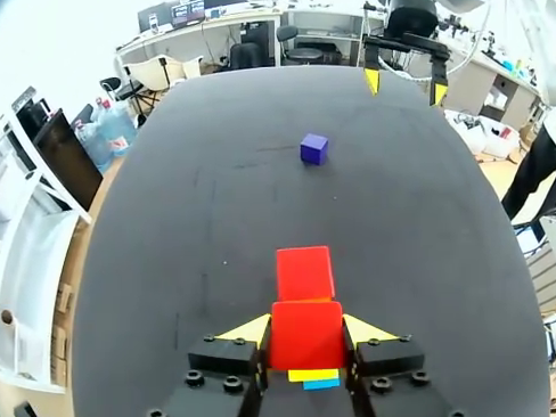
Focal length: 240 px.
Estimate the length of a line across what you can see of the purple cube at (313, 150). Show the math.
Real size: about 4.2 cm
Endpoints: (312, 163), (315, 134)
Apparent size = sqrt((315 - 312)^2 + (163 - 134)^2) = 29 px
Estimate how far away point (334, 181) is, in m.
0.325
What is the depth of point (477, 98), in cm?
139.4
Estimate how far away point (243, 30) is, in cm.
160.3
